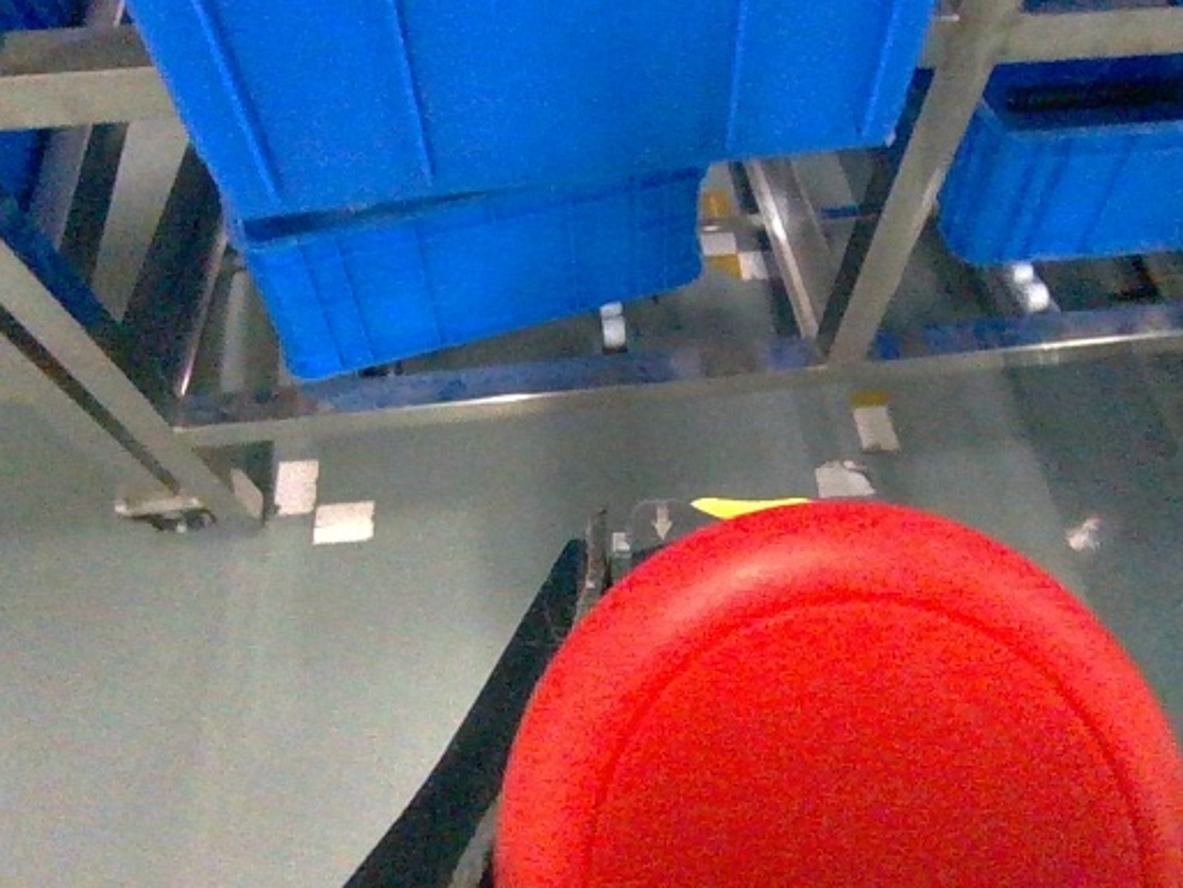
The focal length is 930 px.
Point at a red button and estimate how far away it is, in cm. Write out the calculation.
Position in the image: (854, 720)
Edges: (531, 700), (1156, 700)
Apparent span = 1156 − 531 = 625 px
Physical span ≈ 4.2 cm
Distance from the camera = focal length × physical span ÷ apparent span = 930 × 4.2 ÷ 625 = 6.2 cm
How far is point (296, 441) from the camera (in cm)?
113.5
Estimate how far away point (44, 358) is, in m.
0.767
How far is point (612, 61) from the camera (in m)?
0.385
